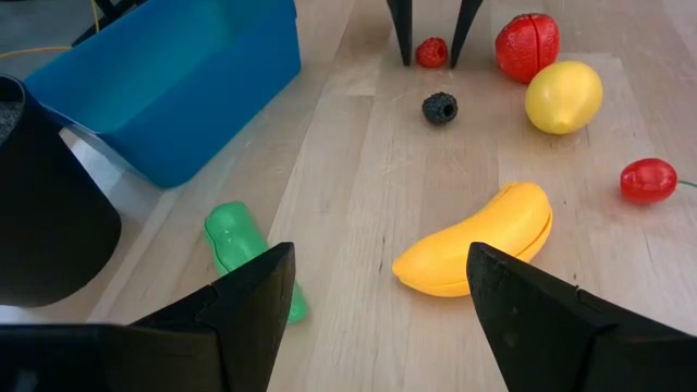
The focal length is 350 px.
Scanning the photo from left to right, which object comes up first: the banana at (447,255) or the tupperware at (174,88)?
the tupperware
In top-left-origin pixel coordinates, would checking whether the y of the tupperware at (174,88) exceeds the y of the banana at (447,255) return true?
no
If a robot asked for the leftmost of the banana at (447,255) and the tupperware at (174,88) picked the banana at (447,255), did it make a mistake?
yes
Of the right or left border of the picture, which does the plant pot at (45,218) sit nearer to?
left
